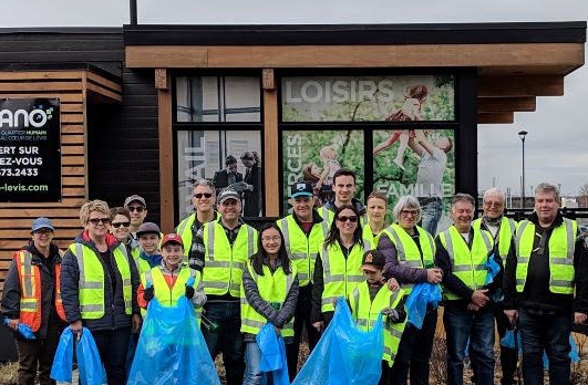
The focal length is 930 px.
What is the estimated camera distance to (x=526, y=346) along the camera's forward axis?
24.2ft

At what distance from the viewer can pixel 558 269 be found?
23.6ft

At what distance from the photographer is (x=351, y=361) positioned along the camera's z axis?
22.8ft

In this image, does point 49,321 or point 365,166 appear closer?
point 49,321

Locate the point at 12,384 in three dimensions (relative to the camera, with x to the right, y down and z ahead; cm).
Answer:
(-269, 184, 921)

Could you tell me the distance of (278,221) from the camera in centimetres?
745

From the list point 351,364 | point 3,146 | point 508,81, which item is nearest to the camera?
point 351,364

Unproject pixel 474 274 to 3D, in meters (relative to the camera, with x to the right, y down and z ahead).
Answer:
(1.45, 0.66, 7.42)

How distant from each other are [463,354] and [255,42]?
5358mm

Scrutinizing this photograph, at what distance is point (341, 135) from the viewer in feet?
39.1

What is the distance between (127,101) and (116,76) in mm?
337

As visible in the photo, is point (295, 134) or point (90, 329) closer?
point (90, 329)

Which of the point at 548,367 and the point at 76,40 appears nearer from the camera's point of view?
the point at 548,367

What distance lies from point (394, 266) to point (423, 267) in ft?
1.03

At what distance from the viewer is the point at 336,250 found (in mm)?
7154

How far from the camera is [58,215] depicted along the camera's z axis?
10.6m

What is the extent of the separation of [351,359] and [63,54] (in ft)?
22.9

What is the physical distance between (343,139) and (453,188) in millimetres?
1539

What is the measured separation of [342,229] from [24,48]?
663 cm

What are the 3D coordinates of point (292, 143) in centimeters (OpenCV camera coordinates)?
(-1, -63, 1191)

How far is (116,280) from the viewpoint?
23.8 feet

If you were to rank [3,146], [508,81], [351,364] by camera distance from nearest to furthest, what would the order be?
[351,364] < [3,146] < [508,81]

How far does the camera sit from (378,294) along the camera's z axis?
704 centimetres
